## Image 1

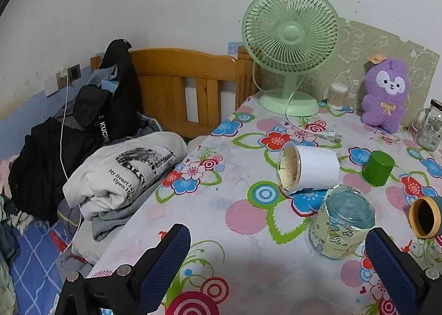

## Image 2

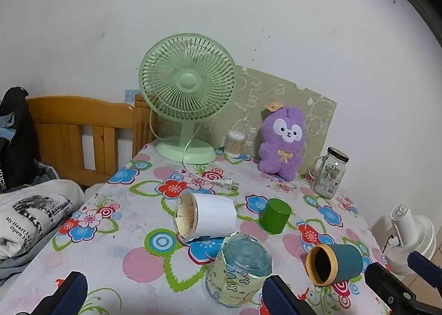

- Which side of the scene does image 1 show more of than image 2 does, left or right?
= left
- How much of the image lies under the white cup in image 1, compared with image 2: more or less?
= more
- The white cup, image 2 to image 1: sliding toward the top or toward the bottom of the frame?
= toward the top
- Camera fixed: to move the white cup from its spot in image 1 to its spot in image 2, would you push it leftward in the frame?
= yes
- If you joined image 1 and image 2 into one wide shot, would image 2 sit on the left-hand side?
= no
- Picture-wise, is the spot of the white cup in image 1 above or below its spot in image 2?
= above
